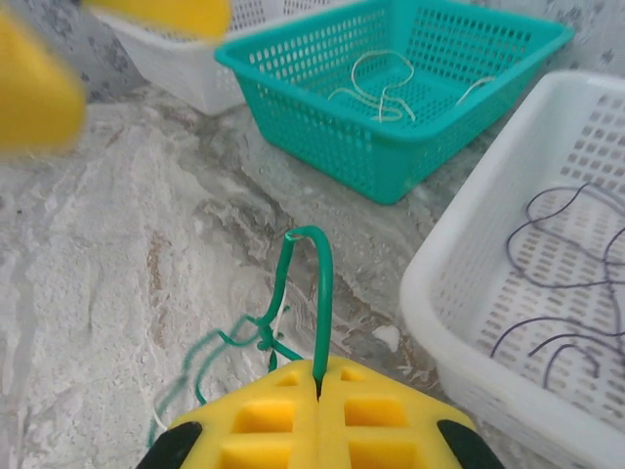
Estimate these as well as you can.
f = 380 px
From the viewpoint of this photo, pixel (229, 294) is 30.5 centimetres away.
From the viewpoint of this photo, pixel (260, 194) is 39.3 centimetres away.
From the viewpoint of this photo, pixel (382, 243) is 34.4 centimetres away.
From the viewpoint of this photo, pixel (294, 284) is 31.2 centimetres away.
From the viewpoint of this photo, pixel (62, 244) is 34.4 centimetres away.
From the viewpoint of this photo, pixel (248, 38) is 41.6 centimetres away.
